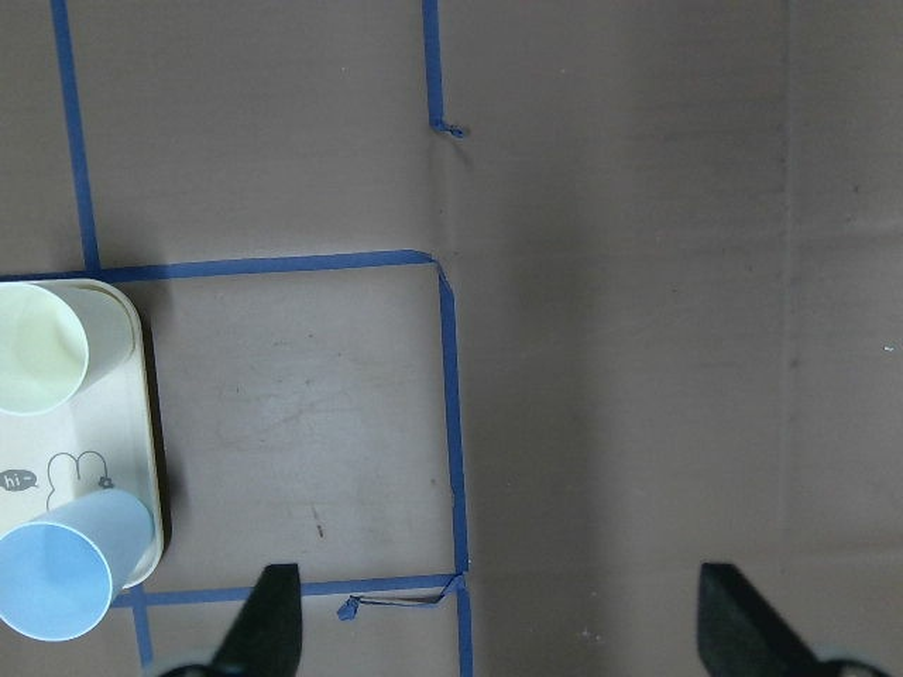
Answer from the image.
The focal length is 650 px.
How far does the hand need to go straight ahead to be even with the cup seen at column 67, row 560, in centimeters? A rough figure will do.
28 centimeters
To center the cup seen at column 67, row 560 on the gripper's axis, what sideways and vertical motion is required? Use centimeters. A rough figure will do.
28 centimeters left and 13 centimeters down
